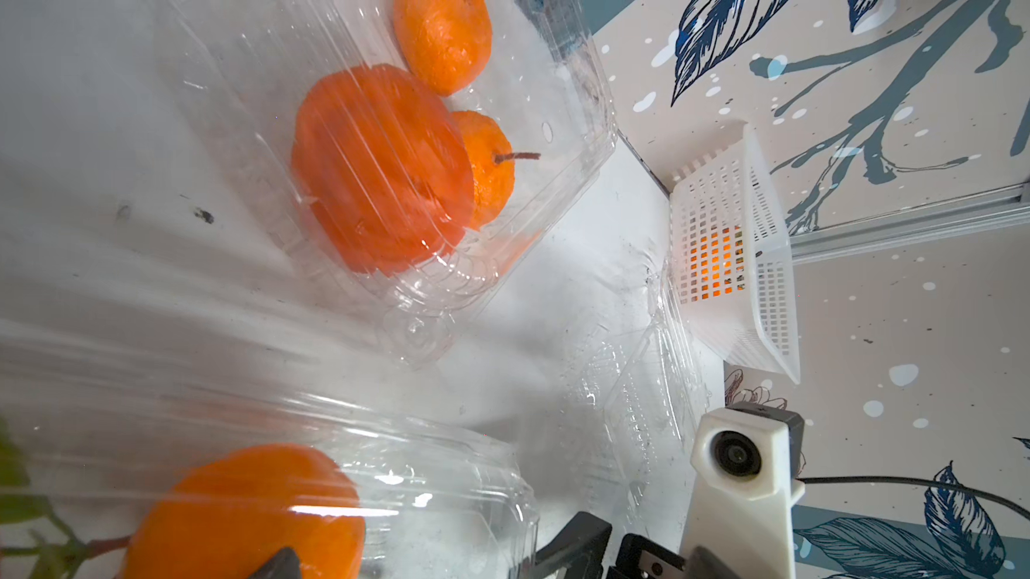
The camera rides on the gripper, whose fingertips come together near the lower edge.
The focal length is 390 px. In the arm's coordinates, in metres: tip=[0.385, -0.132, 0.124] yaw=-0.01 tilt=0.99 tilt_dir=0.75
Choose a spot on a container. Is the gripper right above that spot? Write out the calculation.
Container: pixel (551, 96)
Going straight down, the gripper lands at: (366, 520)
Gap right in the image ≈ 0.203 m
Gap up in the image ≈ 0.295 m
Image right, in the arm's axes = (cos(yaw), sin(yaw)) = (cos(-0.01), sin(-0.01)) = (1.000, -0.010)
Image up, in the arm's axes = (-sin(yaw), cos(yaw)) = (0.010, 1.000)
Move = gap right × image right + gap up × image up = 0.203 × (1.000, -0.010) + 0.295 × (0.010, 1.000) = (0.206, 0.293) m
New position = tip + move = (0.385, -0.132) + (0.206, 0.293) = (0.591, 0.161) m
Length of the move = √(0.206² + 0.293²) = 0.358 m
Lined up (within 0.02 m)? 0.358 ≥ 0.02, so no
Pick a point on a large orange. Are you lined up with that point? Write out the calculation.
Large orange: pixel (442, 30)
Going straight down, the gripper lands at: (366, 520)
Gap right in the image ≈ 0.047 m
Gap up in the image ≈ 0.221 m
Image right, in the arm's axes = (cos(yaw), sin(yaw)) = (cos(-0.01), sin(-0.01)) = (1.000, -0.010)
Image up, in the arm's axes = (-sin(yaw), cos(yaw)) = (0.010, 1.000)
Move = gap right × image right + gap up × image up = 0.047 × (1.000, -0.010) + 0.221 × (0.010, 1.000) = (0.049, 0.221) m
New position = tip + move = (0.385, -0.132) + (0.049, 0.221) = (0.434, 0.089) m
Length of the move = √(0.049² + 0.221²) = 0.226 m
Lined up (within 0.02 m)? 0.226 ≥ 0.02, so no
